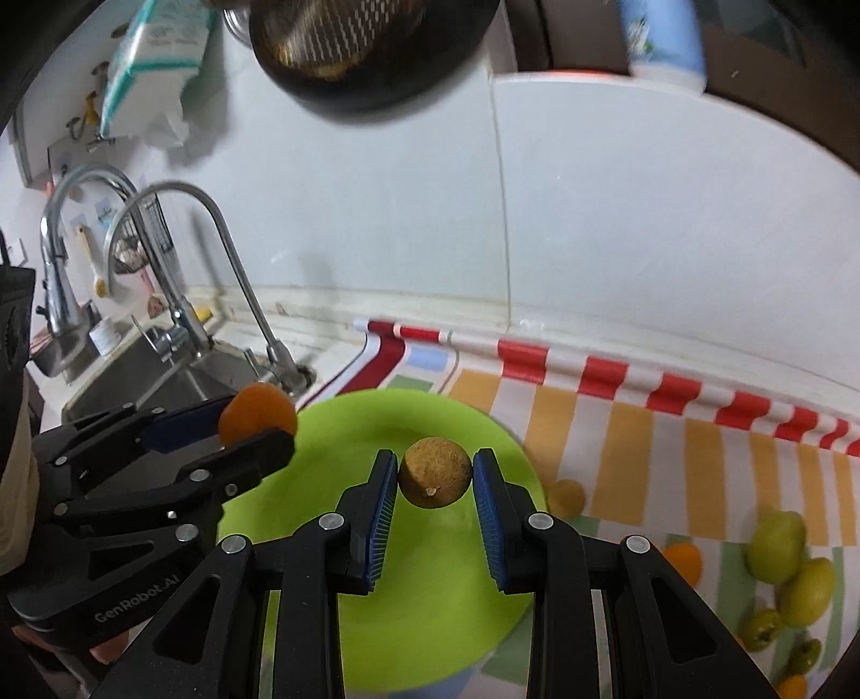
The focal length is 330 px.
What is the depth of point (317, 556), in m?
0.066
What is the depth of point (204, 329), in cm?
46.6
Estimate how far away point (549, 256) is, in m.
0.231
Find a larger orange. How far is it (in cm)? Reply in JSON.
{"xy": [261, 406], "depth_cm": 13.5}
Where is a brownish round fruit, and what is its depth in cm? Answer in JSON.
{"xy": [434, 476], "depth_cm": 10.9}
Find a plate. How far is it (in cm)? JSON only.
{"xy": [434, 615], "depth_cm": 14.5}
